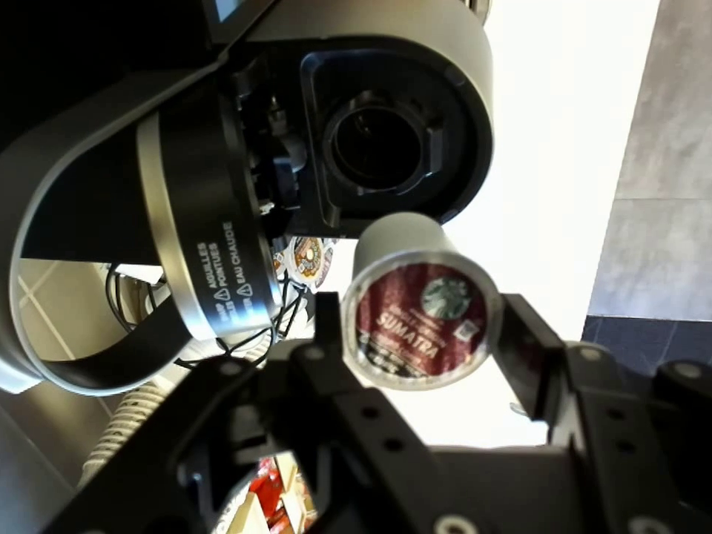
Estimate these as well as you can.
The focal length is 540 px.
Give me the depth of the point at column 684, row 338. In mm, please.
Answer: Roughly 1883 millimetres
The coffee pod at pixel column 409, row 320 — depth (mm)?
Answer: Roughly 166 millimetres
Along the optical axis, what's the offset from the point at column 455, row 428 to the point at column 672, row 125 (mm)?
Answer: Roughly 512 millimetres
